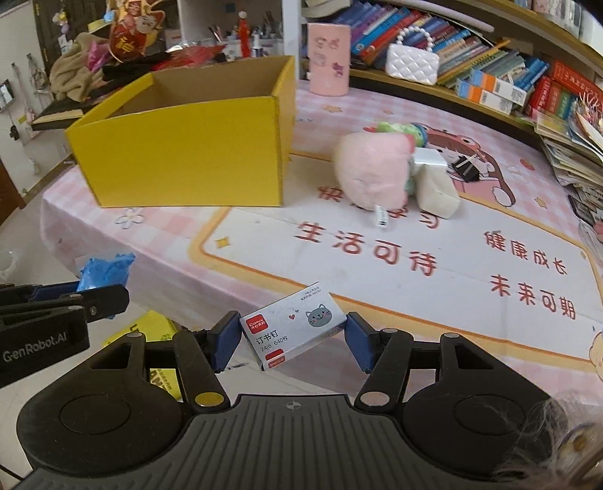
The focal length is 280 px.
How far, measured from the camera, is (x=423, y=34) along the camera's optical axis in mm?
456

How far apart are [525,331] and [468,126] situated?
1.534ft

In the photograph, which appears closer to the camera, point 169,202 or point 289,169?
point 169,202

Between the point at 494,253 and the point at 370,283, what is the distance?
154mm

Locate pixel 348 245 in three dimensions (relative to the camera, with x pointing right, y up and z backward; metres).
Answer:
(0.051, 0.005, -0.253)

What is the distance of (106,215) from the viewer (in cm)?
29.0

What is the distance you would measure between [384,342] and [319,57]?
1.841 ft

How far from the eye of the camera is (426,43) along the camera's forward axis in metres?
0.468

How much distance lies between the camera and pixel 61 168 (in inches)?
73.04

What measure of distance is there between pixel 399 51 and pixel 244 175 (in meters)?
0.524

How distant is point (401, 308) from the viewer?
210mm

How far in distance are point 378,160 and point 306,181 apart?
10.4cm

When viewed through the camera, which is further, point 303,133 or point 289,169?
point 303,133

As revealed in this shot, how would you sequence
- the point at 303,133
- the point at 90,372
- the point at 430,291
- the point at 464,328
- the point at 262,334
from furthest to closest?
1. the point at 303,133
2. the point at 430,291
3. the point at 464,328
4. the point at 262,334
5. the point at 90,372

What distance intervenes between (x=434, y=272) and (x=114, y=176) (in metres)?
0.344

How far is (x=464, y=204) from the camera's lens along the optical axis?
0.294 metres

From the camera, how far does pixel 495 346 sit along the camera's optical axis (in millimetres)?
180

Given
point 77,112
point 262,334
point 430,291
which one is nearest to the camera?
point 262,334

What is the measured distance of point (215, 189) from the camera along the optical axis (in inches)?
10.84

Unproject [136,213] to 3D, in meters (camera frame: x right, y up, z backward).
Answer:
(-0.180, 0.043, -0.288)

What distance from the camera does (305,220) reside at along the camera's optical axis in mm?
275

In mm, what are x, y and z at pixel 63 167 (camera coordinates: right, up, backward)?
(-2109, 768, -1863)

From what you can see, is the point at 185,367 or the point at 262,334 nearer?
the point at 185,367
